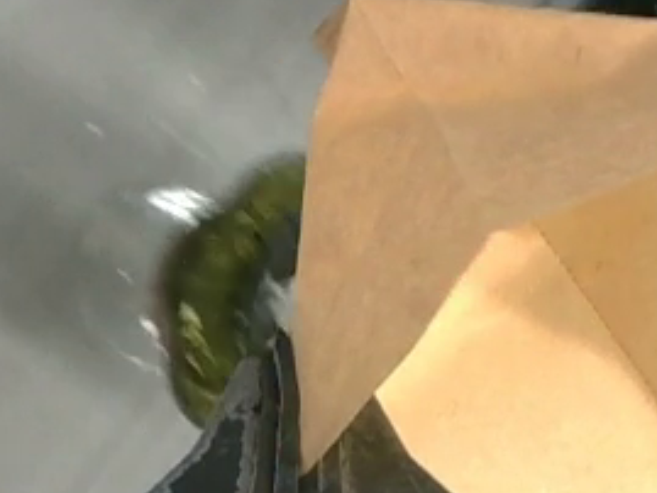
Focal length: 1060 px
**How far into the scene is the point at (653, 250), counting from the camera? A rough figure will do.**
About 158mm

**How far into the scene is the point at (130, 416), counting from the camera? A rough figure will do.**
About 452mm

**How far into the scene is the point at (81, 403), counting from the camera? A rough figure will do.**
About 442mm

**How far into the scene is the point at (553, 362), counting from the camera? A rough figure will do.**
About 166mm

